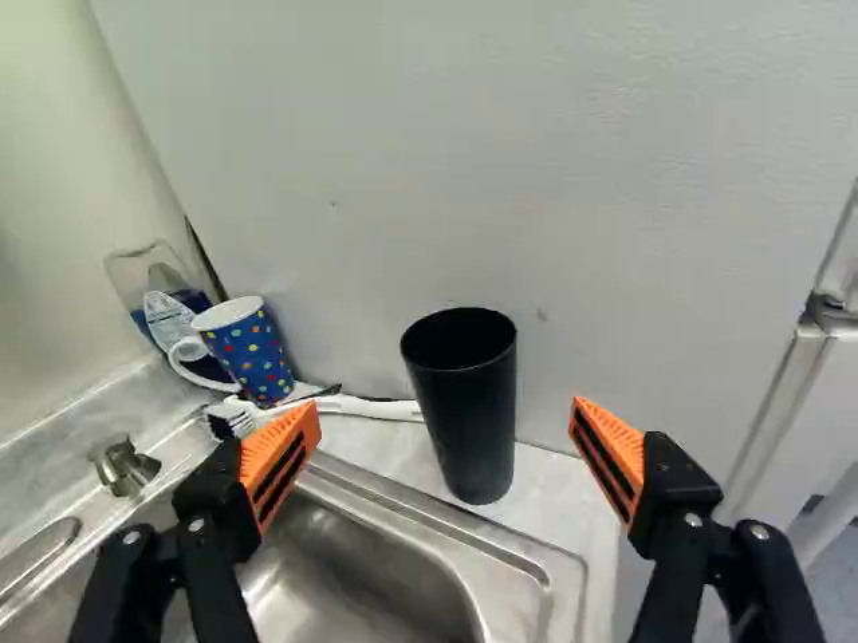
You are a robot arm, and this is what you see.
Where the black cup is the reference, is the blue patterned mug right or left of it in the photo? Left.
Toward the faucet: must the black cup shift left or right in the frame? Left.
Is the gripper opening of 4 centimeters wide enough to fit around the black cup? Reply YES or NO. NO.
